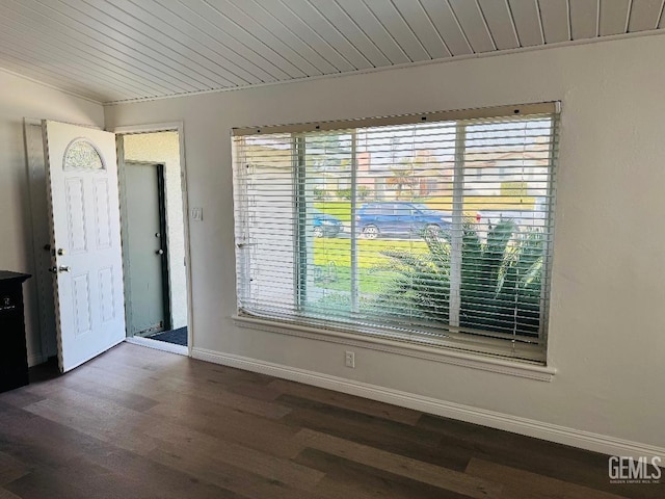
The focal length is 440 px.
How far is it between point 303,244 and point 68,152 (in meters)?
2.14

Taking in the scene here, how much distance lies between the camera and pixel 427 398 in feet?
9.76

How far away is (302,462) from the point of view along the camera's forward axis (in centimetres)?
242

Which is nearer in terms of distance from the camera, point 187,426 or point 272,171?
point 187,426

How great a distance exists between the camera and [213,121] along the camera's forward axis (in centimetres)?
359

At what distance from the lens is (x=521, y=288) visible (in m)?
2.68

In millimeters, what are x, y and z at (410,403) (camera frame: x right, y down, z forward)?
(545, 1073, 3025)

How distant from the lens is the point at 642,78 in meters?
2.23

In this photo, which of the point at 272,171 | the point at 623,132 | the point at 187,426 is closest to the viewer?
the point at 623,132

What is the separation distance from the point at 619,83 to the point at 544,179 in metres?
0.59

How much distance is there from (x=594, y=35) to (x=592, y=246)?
3.65 feet

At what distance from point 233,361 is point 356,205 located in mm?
1766

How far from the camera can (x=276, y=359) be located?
3.56m

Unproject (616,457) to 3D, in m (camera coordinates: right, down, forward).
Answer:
(1.61, 1.18, 2.46)

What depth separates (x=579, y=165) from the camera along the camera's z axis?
7.89ft

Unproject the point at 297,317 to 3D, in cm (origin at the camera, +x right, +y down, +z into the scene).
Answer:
(-28, 54, 348)

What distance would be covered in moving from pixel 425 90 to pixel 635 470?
248 centimetres

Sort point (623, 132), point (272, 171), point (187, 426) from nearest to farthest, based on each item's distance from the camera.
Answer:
point (623, 132) < point (187, 426) < point (272, 171)

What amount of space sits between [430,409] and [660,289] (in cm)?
153

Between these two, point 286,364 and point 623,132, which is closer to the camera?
point 623,132

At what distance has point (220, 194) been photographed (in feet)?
11.9

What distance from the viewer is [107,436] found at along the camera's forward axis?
2660mm

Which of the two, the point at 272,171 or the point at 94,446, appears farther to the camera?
the point at 272,171
